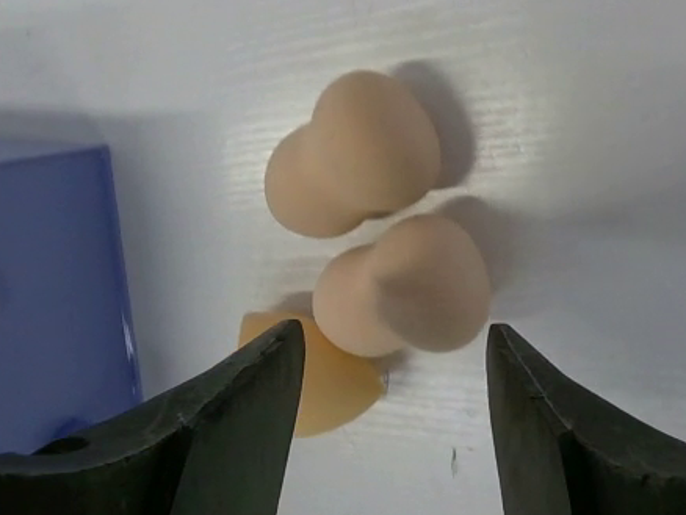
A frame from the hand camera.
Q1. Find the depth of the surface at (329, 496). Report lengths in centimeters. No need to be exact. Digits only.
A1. 24

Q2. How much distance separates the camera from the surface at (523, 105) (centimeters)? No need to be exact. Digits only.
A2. 17

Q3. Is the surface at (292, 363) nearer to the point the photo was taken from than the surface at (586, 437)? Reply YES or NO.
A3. NO

